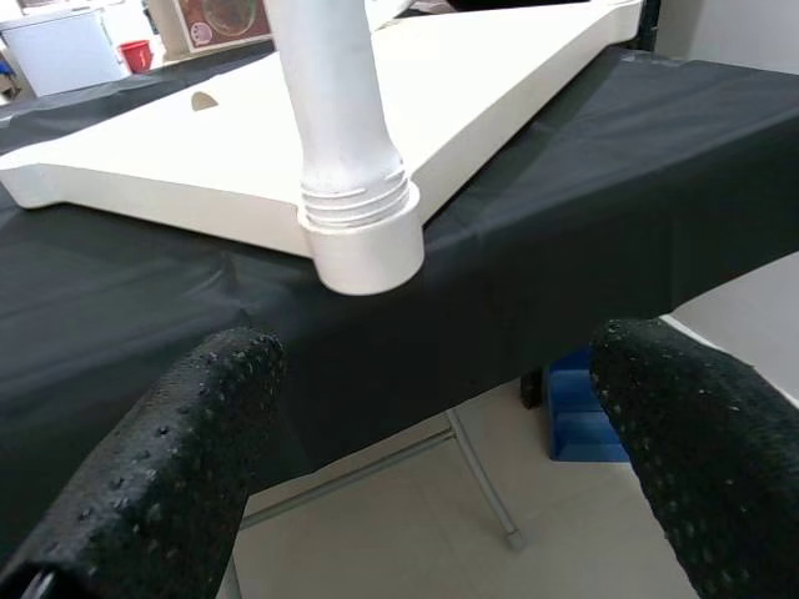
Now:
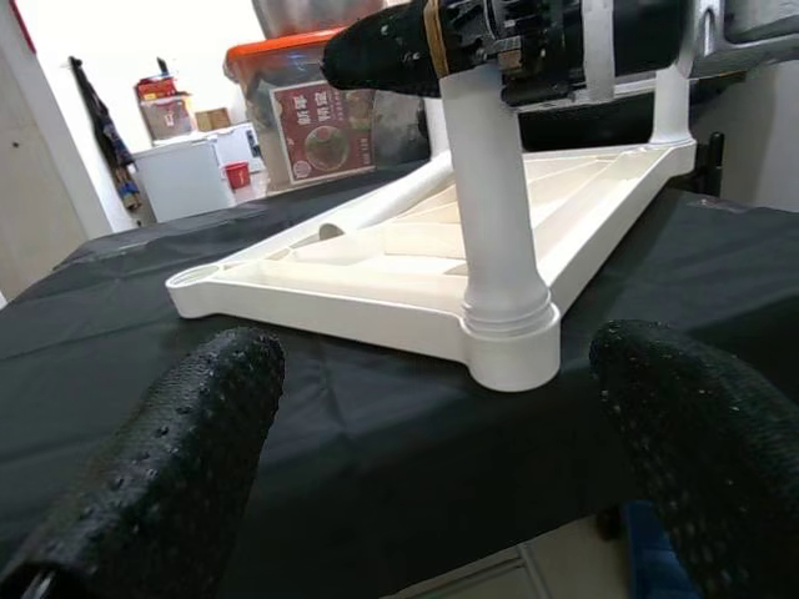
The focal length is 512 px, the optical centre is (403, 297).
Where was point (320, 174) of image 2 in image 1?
[224, 39]
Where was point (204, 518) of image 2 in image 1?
on the gripper
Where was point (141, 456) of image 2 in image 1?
on the gripper
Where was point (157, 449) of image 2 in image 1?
on the gripper
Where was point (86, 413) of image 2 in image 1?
out of view
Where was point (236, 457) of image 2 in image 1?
on the gripper
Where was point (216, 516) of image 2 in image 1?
on the gripper
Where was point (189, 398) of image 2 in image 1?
on the gripper
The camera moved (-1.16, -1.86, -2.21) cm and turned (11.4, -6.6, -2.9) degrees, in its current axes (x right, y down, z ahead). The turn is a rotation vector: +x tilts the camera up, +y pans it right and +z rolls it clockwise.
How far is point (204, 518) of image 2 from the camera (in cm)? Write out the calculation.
Same point in image 1: it moves with the camera, so can't triangulate
Estimated depth ≈ 6.5 cm
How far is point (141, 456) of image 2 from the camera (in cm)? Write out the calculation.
Same point in image 1: it moves with the camera, so can't triangulate
Estimated depth ≈ 6.0 cm
